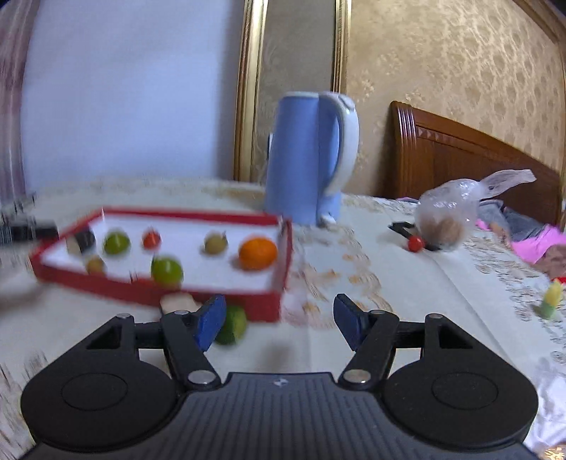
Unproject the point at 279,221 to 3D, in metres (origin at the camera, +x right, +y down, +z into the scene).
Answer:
(0.000, -0.022, 0.389)

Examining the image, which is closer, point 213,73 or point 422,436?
point 422,436

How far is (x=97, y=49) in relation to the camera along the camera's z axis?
761 mm

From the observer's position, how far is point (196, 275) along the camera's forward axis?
0.951 feet

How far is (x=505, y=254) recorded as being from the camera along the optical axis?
39.9 centimetres

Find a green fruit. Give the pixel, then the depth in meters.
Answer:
[232,325], 0.189 meters

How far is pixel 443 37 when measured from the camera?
2.802 feet

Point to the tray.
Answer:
[229, 295]

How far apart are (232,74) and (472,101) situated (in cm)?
122.5

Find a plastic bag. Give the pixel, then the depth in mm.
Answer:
(449, 216), 359 mm

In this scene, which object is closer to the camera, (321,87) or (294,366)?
(294,366)

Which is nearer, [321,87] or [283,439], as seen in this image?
[283,439]

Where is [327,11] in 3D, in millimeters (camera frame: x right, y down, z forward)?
(194, -909, 768)

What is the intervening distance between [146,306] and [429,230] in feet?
1.364

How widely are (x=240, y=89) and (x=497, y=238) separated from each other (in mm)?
957

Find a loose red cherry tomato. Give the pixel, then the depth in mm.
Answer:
(415,243), 383 mm

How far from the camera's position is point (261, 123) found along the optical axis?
3.072 ft

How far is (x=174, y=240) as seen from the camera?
1.189 ft

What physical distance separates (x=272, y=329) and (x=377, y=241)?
26.6cm

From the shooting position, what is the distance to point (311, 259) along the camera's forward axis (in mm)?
348

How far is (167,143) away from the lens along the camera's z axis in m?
1.001
